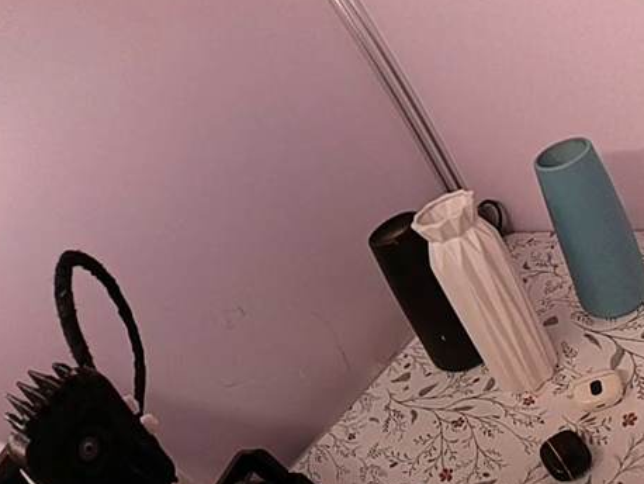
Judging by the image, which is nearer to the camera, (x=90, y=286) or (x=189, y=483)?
(x=189, y=483)

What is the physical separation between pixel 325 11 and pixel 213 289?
0.49 meters

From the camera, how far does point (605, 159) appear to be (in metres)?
0.59

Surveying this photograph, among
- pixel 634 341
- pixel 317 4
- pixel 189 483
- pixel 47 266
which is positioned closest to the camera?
pixel 189 483

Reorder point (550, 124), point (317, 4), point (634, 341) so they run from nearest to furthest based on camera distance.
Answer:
1. point (634, 341)
2. point (550, 124)
3. point (317, 4)

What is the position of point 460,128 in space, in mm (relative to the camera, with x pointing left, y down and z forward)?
(-232, -195, 778)

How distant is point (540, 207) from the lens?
745mm

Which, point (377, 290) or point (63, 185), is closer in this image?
point (63, 185)

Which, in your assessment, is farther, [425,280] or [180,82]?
[180,82]

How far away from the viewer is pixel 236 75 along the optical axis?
27.13 inches

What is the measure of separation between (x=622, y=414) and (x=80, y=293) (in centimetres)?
65.6

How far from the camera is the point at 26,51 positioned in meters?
0.54

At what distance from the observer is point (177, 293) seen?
64.7 cm

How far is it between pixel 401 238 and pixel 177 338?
0.34 m

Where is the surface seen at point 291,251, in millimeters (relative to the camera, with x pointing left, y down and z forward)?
(46, 14, 731)

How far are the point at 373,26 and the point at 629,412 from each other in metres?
0.70

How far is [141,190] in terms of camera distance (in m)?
0.62

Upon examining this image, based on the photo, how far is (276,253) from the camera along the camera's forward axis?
2.359 feet

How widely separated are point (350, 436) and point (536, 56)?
585 millimetres

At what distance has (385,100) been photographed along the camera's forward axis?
0.82 meters

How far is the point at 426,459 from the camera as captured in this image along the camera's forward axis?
0.51m

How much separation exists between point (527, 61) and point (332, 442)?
1.980 ft

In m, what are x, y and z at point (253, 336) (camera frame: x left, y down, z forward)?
(0.102, 0.139, 0.698)
